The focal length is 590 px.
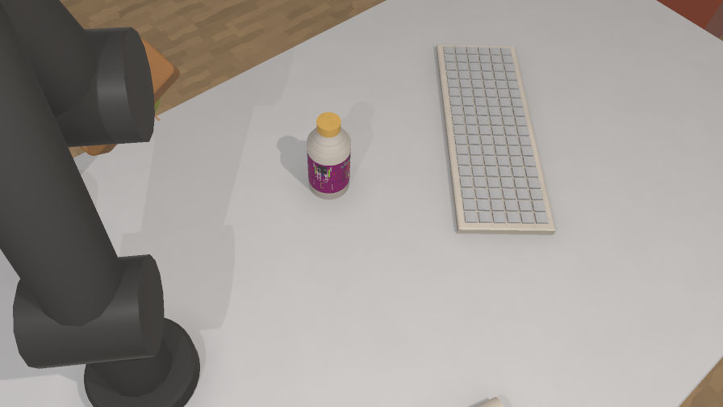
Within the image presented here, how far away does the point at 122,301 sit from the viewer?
18.97 inches

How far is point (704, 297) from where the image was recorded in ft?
2.48

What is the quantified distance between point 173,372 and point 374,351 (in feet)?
0.74

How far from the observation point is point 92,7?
7.137 feet

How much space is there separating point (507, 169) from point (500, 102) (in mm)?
130

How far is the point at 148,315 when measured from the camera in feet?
1.68

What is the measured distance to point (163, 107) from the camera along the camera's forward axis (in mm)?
1919

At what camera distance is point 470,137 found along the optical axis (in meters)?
0.86

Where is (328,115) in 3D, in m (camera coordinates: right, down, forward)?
(-0.041, -0.107, 0.728)

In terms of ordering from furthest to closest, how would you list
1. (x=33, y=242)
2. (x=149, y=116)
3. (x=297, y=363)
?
(x=297, y=363) → (x=149, y=116) → (x=33, y=242)

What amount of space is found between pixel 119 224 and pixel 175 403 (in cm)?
26.7

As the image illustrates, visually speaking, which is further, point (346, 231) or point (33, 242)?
point (346, 231)

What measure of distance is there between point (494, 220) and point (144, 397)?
471mm

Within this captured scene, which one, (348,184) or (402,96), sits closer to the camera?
(348,184)

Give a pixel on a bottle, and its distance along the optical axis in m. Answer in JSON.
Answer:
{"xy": [328, 157], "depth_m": 0.739}

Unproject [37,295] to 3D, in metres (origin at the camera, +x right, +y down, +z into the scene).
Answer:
(-0.246, 0.070, 0.450)

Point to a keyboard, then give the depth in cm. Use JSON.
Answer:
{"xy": [491, 143], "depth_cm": 86.0}

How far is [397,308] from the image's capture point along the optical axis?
0.73m

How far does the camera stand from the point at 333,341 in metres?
0.70
